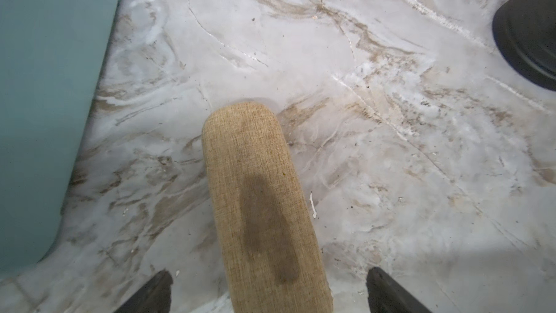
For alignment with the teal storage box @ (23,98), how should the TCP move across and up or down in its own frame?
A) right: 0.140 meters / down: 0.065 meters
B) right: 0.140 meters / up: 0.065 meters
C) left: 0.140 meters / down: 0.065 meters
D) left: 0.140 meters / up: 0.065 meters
D
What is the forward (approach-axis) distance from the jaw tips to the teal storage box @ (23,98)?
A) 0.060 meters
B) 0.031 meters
A
